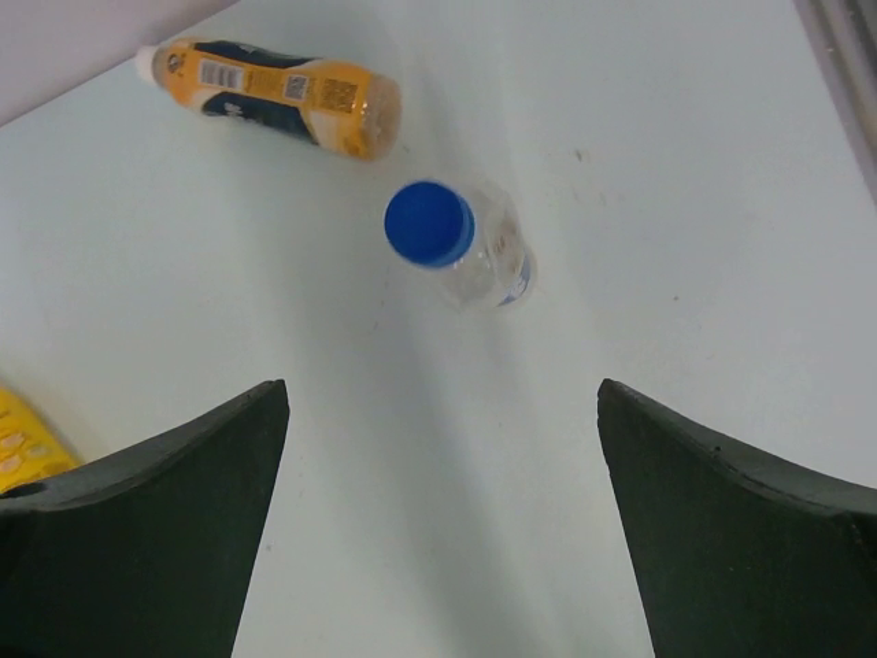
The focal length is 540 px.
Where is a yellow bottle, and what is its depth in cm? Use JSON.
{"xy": [339, 106], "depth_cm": 37.3}
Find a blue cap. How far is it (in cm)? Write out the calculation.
Location: (428, 218)
Edge pixels: (390, 204), (471, 245)
Span in the image = √((471 − 390)² + (245 − 204)²) = 91 px
Real span ≈ 3.3 cm
Distance from the camera = focal length × real span ÷ span in the image = 540 × 3.3 ÷ 91 = 19.6 cm
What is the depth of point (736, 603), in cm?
7.8
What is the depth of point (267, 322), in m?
0.45
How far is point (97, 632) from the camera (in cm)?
7.3
